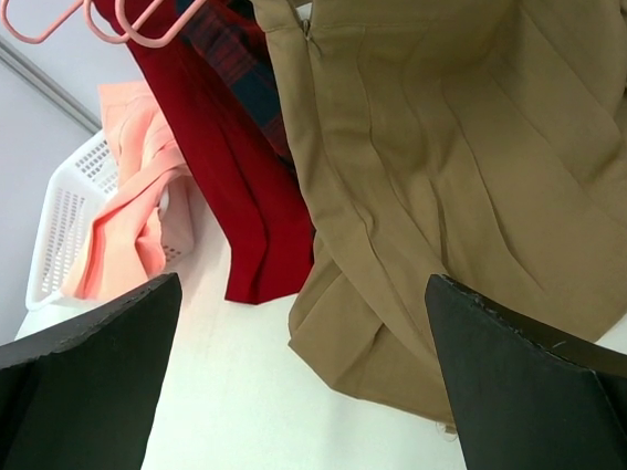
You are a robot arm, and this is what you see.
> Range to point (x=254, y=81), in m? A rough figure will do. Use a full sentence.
Relative to the camera, point (x=254, y=81) sits at a depth of 0.33 m.
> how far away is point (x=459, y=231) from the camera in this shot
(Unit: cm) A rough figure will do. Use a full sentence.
Point (x=459, y=231) is at a depth of 38 cm.
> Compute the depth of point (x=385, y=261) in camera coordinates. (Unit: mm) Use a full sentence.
Point (x=385, y=261) lies at roughly 350 mm from the camera.
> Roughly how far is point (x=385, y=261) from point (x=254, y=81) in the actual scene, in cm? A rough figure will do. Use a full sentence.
From point (x=385, y=261) to point (x=254, y=81) it is 17 cm.
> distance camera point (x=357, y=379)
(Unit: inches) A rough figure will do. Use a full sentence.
From where the picture was taken, point (x=357, y=379) is about 16 in away.
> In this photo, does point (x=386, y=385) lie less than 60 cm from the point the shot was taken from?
yes
